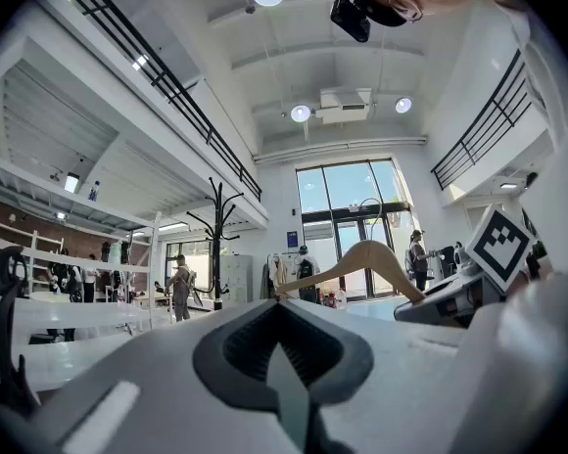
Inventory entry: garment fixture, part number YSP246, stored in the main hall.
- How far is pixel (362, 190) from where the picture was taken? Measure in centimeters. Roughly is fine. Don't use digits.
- Four hundred twenty-five centimetres.
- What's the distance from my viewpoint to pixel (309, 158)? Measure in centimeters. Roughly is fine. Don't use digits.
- Four hundred fifty-two centimetres.
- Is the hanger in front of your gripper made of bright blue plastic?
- No, the hanger is a light brown, wooden-looking one.
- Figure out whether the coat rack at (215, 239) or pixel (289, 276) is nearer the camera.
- The coat rack at (215, 239).
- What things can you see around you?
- I can see a hanger, a black coat stand, white shelving, hanging clothes, a black-and-white square marker, several people, black railings, ceiling lights and tall windows.
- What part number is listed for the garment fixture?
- The part number listed is YSP246.
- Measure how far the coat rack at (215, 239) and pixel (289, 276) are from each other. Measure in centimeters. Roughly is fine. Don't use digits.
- Three hundred thirty-two centimetres.
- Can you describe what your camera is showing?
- My gripper is over a pale surface with a wooden-looking hanger just ahead, inside a bright, high-ceilinged room with people, racks, railed upper levels and tall windows.
